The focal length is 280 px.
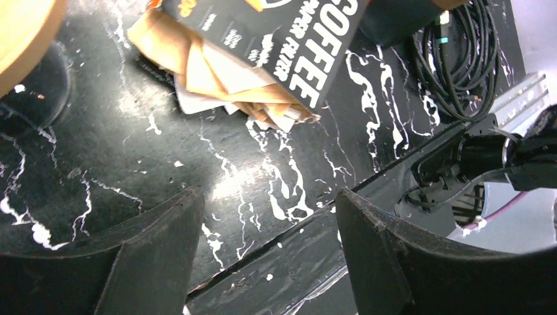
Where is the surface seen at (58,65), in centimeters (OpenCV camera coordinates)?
(-14.5, -6.4, 18.8)

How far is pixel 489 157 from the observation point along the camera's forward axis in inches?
13.32

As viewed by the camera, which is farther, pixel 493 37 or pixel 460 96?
pixel 493 37

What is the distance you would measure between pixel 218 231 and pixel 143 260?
161 mm

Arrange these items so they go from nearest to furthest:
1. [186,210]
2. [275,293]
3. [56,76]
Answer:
[186,210], [56,76], [275,293]

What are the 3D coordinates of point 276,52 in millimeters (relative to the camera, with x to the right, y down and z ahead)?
(3, -76, 202)

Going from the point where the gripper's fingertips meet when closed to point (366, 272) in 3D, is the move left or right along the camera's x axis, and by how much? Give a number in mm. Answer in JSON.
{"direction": "right", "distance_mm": 36}

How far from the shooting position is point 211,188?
0.773 feet

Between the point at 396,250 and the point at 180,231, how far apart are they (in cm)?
7.9

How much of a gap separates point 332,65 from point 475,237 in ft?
1.207

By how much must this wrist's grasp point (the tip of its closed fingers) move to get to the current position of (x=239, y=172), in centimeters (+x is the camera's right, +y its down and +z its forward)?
(-2.7, -0.7, 9.8)

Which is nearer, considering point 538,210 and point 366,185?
point 366,185

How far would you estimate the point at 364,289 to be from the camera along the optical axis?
10.5 centimetres

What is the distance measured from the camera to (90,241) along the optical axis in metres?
0.079

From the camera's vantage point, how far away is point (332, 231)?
29.6 centimetres

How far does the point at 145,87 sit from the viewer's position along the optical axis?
8.39 inches

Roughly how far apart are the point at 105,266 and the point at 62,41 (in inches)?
7.69

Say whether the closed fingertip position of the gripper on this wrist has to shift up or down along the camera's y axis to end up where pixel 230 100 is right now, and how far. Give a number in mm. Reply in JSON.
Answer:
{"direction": "up", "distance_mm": 60}

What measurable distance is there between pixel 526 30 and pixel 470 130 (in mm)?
258

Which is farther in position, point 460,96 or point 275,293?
point 460,96

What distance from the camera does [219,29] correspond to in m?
0.183

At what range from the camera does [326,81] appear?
225 millimetres

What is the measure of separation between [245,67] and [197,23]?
0.040m

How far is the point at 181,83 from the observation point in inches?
7.90

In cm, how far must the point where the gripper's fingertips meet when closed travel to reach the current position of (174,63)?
11.4

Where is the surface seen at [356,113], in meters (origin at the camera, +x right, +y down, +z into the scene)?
(0.090, -0.051, 0.309)

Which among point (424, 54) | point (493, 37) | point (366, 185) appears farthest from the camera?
point (493, 37)
